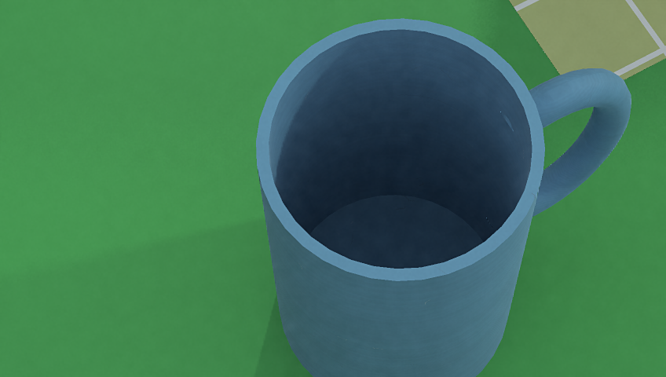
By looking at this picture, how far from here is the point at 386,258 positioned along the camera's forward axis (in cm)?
48.5

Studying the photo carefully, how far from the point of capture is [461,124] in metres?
0.435

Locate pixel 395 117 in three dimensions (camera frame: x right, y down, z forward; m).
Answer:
(0.017, -0.019, 0.444)

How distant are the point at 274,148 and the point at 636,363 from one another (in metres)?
0.140

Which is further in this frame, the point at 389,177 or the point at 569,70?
the point at 569,70

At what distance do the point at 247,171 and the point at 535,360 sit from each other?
4.11 inches

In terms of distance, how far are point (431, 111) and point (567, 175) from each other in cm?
4.9

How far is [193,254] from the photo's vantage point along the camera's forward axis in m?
0.491

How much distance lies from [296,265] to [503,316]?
0.079 meters

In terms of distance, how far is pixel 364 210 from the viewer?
0.491 metres

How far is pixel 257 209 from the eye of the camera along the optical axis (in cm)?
49.6

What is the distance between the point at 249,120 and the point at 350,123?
74 millimetres

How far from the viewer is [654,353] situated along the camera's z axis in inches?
18.74

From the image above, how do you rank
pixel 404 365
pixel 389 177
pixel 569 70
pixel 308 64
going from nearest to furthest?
1. pixel 308 64
2. pixel 404 365
3. pixel 389 177
4. pixel 569 70

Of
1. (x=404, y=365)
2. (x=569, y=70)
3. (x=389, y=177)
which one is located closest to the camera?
(x=404, y=365)

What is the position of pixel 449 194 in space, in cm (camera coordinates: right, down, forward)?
(3.4, 0.2, 48.0)

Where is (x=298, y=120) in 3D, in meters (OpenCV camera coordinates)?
(-0.009, -0.017, 0.416)

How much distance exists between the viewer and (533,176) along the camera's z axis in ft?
1.255

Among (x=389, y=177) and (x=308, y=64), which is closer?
(x=308, y=64)

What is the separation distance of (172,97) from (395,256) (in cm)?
8.8

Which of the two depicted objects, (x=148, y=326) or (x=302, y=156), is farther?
(x=148, y=326)

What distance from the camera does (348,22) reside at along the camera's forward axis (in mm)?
521

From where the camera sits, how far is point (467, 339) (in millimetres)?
430
